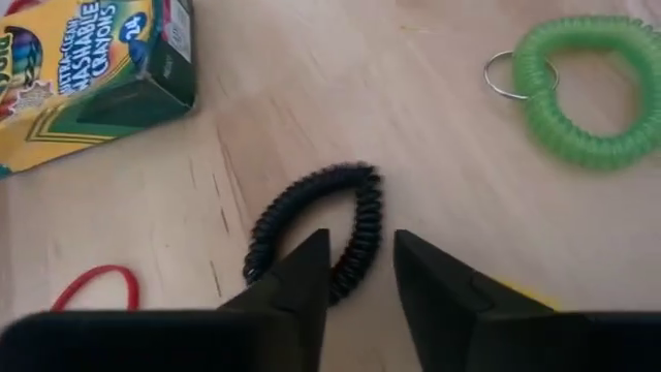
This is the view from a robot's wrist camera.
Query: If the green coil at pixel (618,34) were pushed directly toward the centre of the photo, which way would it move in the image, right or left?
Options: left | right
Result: left
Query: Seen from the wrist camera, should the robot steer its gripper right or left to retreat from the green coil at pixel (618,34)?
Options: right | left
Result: left
